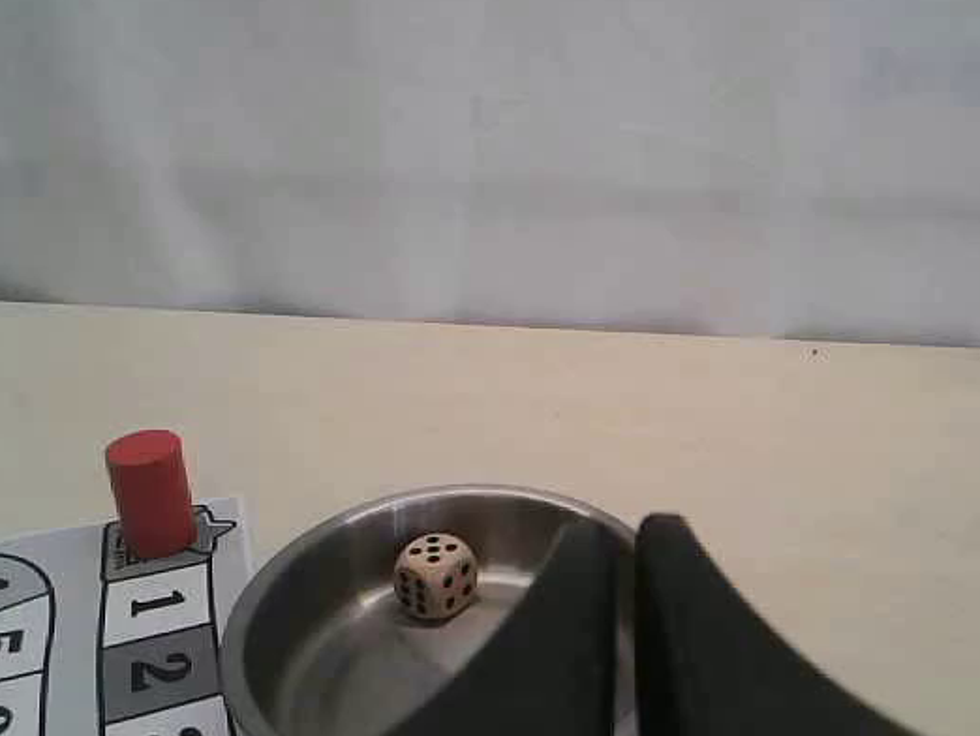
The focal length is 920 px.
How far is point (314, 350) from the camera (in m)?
0.688
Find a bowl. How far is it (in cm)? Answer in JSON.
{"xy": [305, 658], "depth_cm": 39.5}
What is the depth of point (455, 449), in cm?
56.6
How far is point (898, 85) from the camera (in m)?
0.644
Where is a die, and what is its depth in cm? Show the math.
Pixel: (436, 575)
Edge pixels: (396, 598), (476, 557)
Apparent span = √((476 − 396)² + (598 − 557)²) = 90 px
True span ≈ 4.1 cm
Depth = focal length × true span ÷ apparent span = 920 × 4.1 ÷ 90 = 41.9 cm
